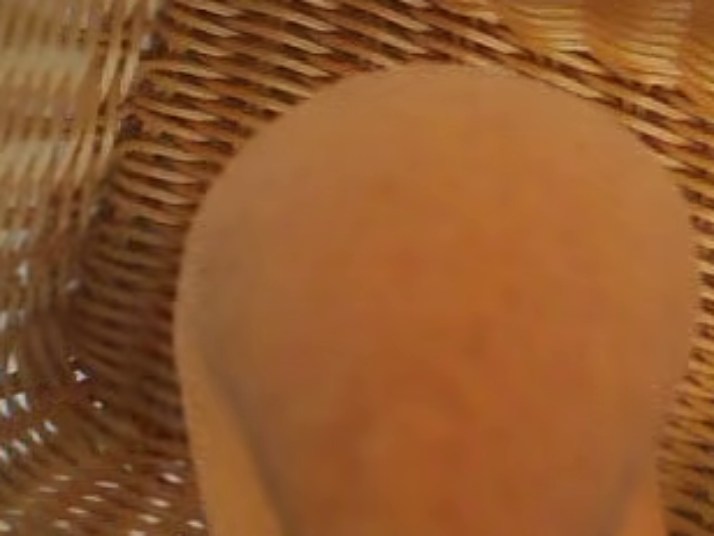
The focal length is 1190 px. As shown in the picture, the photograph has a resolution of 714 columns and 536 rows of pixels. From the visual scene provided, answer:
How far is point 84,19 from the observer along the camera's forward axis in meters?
0.271

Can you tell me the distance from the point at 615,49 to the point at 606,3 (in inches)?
0.77

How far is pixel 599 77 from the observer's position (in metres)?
0.261

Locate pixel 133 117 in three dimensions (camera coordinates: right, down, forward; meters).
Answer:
(-0.053, -0.036, 0.288)

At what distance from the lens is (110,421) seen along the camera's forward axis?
0.295m

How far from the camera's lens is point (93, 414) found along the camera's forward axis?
295 mm

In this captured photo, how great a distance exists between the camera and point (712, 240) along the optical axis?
0.255 meters

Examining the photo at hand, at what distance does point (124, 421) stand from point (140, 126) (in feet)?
0.235

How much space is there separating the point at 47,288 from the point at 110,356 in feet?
0.072

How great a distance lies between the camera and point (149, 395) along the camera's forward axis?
0.293 metres

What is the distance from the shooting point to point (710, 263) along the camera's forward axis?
256 mm

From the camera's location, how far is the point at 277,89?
0.919 feet

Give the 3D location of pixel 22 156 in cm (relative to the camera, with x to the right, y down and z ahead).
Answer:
(-7.5, -2.5, 27.2)

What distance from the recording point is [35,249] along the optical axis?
28.5 cm

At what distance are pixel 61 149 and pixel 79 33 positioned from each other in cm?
2.8

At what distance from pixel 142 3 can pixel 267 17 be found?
2.9 centimetres

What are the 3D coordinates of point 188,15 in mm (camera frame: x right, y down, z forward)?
(-39, -60, 282)
